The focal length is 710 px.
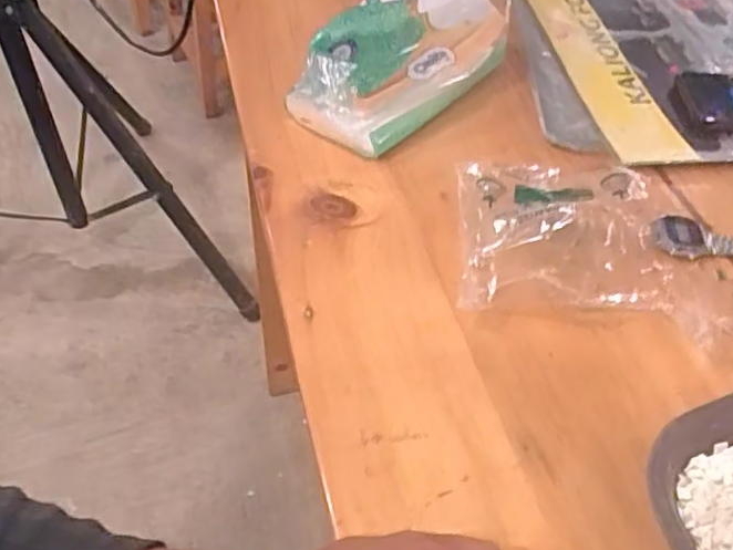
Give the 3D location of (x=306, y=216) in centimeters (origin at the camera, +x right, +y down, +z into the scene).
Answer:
(-4.0, -4.0, 48.9)

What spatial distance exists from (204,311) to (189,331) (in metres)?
0.047

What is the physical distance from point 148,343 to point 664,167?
109.3 cm

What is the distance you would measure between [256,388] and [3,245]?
719 mm

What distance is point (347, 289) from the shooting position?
0.452m

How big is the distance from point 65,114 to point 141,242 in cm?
33.3

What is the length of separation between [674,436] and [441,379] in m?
0.126

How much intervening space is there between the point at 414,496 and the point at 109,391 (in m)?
1.079

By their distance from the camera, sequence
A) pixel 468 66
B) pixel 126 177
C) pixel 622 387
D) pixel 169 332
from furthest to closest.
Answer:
pixel 126 177 > pixel 169 332 > pixel 468 66 > pixel 622 387

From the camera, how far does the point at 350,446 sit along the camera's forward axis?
1.212ft

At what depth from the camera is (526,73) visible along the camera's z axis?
624 millimetres

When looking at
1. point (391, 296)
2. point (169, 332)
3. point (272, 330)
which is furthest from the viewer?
point (169, 332)

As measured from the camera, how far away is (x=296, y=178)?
1.659 ft

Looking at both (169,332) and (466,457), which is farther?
(169,332)

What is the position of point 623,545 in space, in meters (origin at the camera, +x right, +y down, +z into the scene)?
(0.122, 0.128, 0.331)

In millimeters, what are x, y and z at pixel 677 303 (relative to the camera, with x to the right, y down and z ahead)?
(195, 18, 432)

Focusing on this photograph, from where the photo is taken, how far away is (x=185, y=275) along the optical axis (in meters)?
1.478

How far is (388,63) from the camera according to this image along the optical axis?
56.7cm

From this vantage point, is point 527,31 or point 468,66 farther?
point 527,31

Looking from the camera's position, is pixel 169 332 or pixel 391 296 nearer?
pixel 391 296

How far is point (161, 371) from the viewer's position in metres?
1.336

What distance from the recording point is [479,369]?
405 millimetres

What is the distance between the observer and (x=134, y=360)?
1364 millimetres
